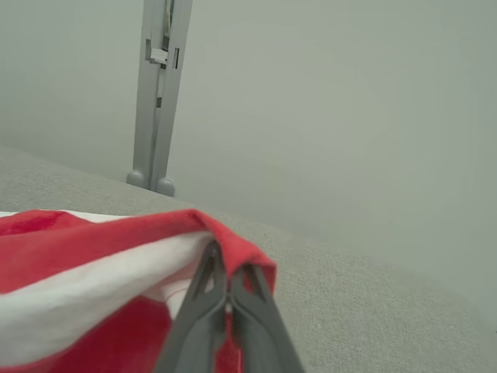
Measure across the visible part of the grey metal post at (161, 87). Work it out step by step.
Physical size ~ 8.1 cm
Edges: (138, 85), (179, 89)
Size in the image = sqrt((179 - 138)**2 + (89 - 85)**2) = 41 px
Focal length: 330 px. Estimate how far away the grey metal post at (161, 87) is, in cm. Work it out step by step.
Distance from the camera = focal length * physical size / size in the image = 330 * 8.1 / 41 = 65.2 cm
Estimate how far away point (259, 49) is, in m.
0.570
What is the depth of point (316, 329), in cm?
29.4
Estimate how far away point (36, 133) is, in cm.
72.8
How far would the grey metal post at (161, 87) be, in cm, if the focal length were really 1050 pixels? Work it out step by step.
Distance from the camera = focal length * physical size / size in the image = 1050 * 8.1 / 41 = 207.4 cm
